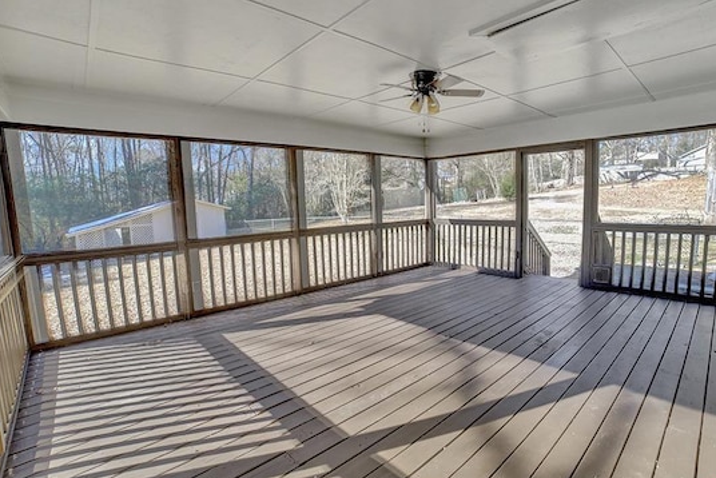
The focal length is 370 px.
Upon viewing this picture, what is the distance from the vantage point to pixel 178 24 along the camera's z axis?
2.21 meters

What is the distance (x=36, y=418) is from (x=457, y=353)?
2.77 metres

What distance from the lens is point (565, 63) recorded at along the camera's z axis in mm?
2820

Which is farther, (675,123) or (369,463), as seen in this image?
(675,123)

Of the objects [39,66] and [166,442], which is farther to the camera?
[39,66]

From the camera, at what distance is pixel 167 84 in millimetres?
3305

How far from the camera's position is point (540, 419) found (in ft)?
6.43

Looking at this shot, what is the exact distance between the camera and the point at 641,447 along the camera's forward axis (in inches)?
66.9

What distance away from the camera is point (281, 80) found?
3223 millimetres

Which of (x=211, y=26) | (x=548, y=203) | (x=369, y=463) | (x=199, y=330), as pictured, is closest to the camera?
(x=369, y=463)

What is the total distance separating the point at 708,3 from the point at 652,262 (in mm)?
3319

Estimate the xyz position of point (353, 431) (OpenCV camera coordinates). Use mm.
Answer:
(-19, 1037, 1962)

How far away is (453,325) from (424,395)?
1.35 metres

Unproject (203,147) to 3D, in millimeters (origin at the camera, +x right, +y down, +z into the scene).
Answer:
(-1698, -1014, 4178)

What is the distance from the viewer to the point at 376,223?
5.87m

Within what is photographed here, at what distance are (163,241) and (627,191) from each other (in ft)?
17.9

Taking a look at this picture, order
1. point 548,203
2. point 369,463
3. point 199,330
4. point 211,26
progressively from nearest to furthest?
point 369,463 < point 211,26 < point 199,330 < point 548,203

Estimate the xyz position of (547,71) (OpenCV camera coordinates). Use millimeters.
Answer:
(1590, -1402, 2986)

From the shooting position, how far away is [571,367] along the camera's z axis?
99.2 inches

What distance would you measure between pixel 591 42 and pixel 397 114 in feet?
7.67

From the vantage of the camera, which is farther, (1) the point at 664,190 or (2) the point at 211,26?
(1) the point at 664,190

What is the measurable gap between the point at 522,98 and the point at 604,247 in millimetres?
2317

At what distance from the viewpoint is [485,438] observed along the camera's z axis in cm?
184
